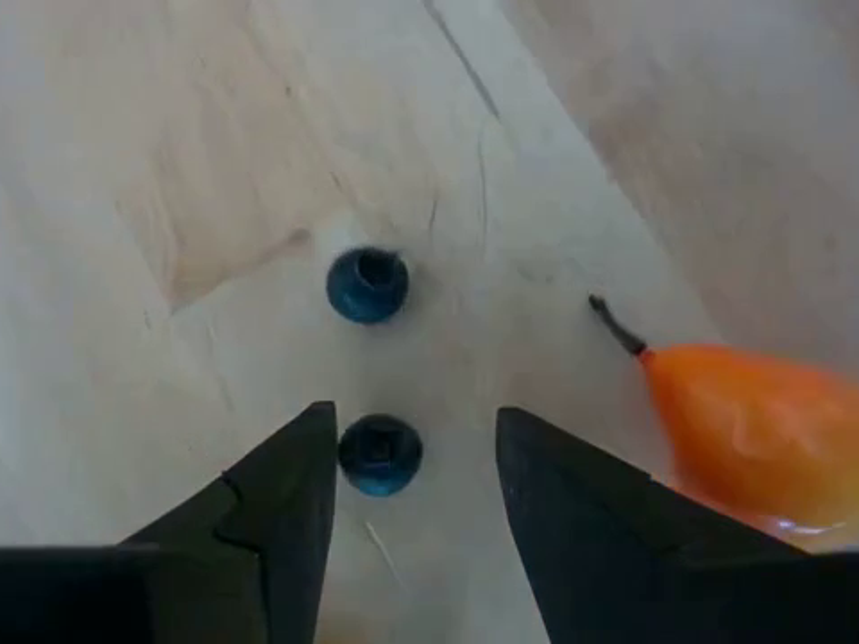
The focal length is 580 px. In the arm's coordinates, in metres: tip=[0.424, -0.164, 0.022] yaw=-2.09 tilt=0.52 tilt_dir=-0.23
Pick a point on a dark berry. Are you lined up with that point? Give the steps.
Dark berry: at (378, 451)
Going straight down, the gripper lands at: (418, 428)
Gap right in the image ≈ -0.007 m
Gap up in the image ≈ -0.004 m
Image right, in the arm's axes = (cos(yaw), sin(yaw)) = (cos(-2.09), sin(-2.09)) = (-0.496, -0.868)
Image up, in the arm's axes = (-sin(yaw), cos(yaw)) = (0.868, -0.496)
Move = gap right * image right + gap up * image up = -0.007 * (-0.496, -0.868) + (-0.004) * (0.868, -0.496) = (0.000, 0.008) m
Goal = tip + move = (0.424, -0.164) + (0.000, 0.008) = (0.424, -0.156) m
Length of the move = sqrt(0.000^2 + 0.008^2) = 0.008 m
Lined up (within 0.02 m)? 0.008 < 0.02, so yes
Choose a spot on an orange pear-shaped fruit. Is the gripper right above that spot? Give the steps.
Orange pear-shaped fruit: at (781, 439)
Going straight down, the gripper lands at: (418, 428)
Gap right in the image ≈ 0.053 m
Gap up in the image ≈ -0.001 m
Image right, in the arm's axes = (cos(yaw), sin(yaw)) = (cos(-2.09), sin(-2.09)) = (-0.496, -0.868)
Image up, in the arm's axes = (-sin(yaw), cos(yaw)) = (0.868, -0.496)
Move = gap right * image right + gap up * image up = 0.053 * (-0.496, -0.868) + (-0.001) * (0.868, -0.496) = (-0.027, -0.046) m
Goal = tip + move = (0.424, -0.164) + (-0.027, -0.046) = (0.397, -0.210) m
Length of the move = sqrt((-0.027)^2 + (-0.046)^2) = 0.053 m
Lined up (within 0.02 m)? 0.053 >= 0.02, so no
